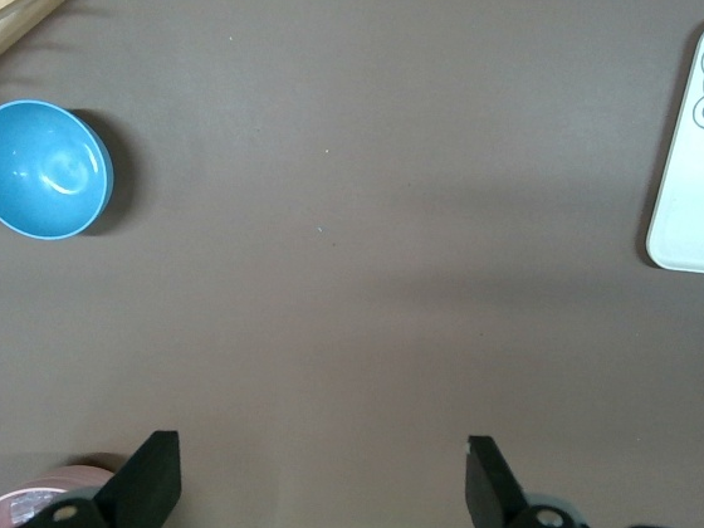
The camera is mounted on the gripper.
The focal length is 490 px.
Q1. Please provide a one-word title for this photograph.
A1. Tabletop

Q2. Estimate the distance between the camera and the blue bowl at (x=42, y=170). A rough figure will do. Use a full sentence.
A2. Seen from the camera, the blue bowl at (x=42, y=170) lies at a depth of 51 centimeters.

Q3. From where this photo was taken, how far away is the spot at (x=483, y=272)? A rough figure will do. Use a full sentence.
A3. Measured from the camera, the spot at (x=483, y=272) is 56 centimeters away.

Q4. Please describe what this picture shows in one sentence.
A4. The picture shows a mostly bare, grey-brown surface with a blue bowl, a white object with rounded corners, a pink container and part of a pale wooden-looking item around its edges, along with two black gripper fingers at the bottom.

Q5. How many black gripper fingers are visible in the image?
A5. Two gripper fingers

